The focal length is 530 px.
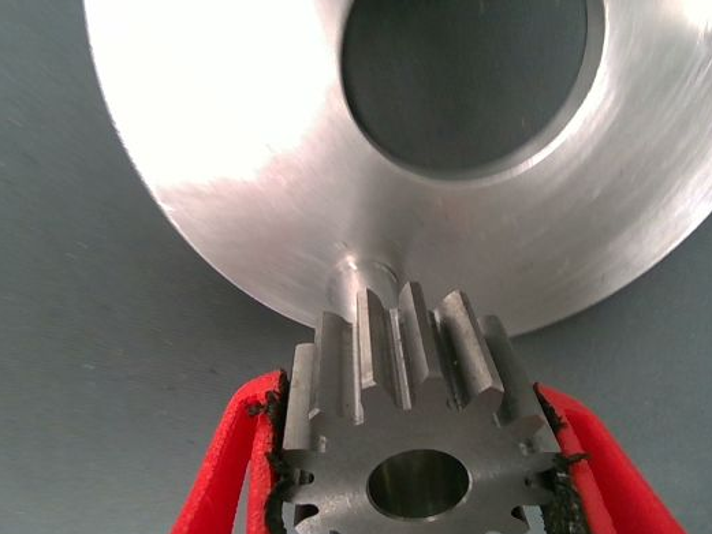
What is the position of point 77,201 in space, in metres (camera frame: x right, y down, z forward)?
(-0.059, -0.014, 0.112)

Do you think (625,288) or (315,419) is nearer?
(315,419)

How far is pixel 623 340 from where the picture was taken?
144 millimetres

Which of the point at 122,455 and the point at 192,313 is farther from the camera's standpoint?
the point at 122,455

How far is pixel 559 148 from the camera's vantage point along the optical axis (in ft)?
0.354

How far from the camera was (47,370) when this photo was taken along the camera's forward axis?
133mm

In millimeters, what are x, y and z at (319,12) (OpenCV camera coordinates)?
(-6, -44, 92)

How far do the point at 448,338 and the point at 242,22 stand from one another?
2.51 inches

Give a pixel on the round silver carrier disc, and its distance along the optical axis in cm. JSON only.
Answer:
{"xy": [239, 139], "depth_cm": 10.1}

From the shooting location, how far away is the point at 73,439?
144mm

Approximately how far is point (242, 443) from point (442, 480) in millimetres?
32

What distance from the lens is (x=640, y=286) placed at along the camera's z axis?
0.444 ft

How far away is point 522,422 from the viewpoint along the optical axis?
7.4 centimetres

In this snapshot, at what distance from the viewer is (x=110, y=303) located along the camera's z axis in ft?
0.409

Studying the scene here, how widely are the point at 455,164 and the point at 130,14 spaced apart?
0.222 feet

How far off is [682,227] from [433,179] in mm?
59

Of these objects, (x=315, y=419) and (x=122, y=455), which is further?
(x=122, y=455)

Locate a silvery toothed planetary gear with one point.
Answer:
[418,459]

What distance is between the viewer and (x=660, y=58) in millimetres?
100
